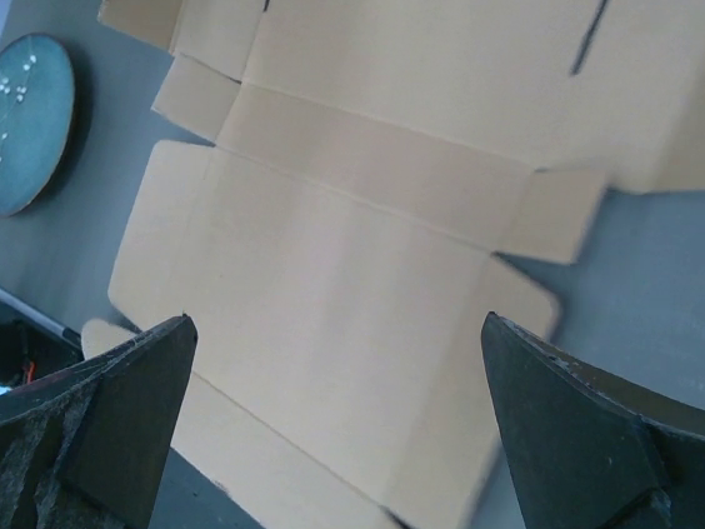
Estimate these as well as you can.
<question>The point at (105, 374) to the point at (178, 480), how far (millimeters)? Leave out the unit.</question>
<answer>348</answer>
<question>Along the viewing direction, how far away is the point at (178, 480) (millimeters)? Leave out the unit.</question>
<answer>395</answer>
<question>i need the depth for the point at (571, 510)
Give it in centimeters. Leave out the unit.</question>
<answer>9.3</answer>
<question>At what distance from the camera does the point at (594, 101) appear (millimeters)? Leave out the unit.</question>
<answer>295</answer>
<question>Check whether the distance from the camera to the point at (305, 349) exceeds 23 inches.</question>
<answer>No.</answer>
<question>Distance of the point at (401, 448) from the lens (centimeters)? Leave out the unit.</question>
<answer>32.1</answer>
